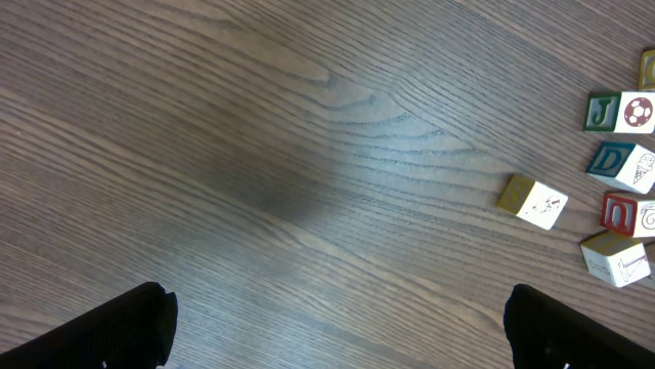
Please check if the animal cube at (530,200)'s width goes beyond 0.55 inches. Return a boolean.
True
